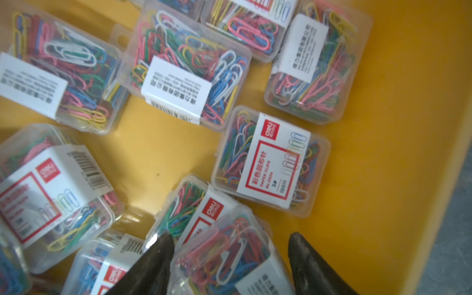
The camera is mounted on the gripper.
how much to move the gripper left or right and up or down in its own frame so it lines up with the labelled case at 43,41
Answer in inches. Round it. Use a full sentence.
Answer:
To center the labelled case at 43,41 on the tool axis, the gripper moves 4 in left and 4 in up.
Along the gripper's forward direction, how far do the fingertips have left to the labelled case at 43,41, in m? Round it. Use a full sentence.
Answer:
In the pointing direction, the distance still to close between the jaws and the labelled case at 43,41 is 0.04 m.
